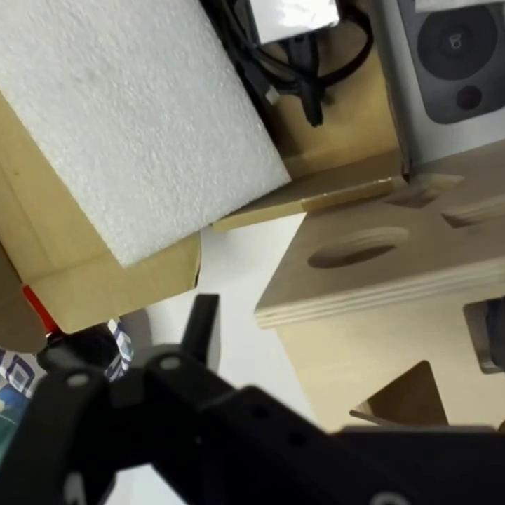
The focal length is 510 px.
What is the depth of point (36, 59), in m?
0.267
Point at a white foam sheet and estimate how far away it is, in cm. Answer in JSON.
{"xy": [109, 69], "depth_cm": 27.0}
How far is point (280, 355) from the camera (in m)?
0.407
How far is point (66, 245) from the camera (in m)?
0.314
